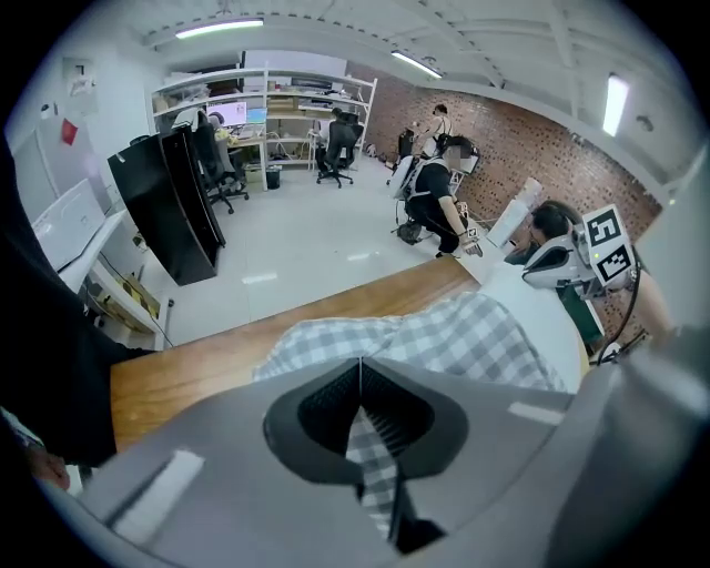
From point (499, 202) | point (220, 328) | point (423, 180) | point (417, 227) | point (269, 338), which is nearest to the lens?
point (269, 338)

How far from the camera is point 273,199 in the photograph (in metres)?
1.876

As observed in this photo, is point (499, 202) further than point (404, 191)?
Yes

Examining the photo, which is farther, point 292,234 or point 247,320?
point 292,234

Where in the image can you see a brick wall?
(523,139)

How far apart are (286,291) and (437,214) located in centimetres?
142.4

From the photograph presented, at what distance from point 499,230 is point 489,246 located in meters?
0.373

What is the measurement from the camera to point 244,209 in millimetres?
1649

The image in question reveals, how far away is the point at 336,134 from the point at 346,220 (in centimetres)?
127.9

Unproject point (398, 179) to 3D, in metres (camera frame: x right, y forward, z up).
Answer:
(0.370, 1.436, 0.942)

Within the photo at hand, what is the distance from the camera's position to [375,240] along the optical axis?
5.639 ft

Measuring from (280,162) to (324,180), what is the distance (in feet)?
3.032

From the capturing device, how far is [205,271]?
98.6 centimetres

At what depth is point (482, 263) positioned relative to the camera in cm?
193.3

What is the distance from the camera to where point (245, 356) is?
237mm

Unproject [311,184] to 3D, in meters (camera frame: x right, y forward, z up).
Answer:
(-0.750, 2.336, 1.444)

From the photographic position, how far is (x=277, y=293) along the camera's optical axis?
1.115 meters

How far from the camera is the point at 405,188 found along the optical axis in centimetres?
144.5
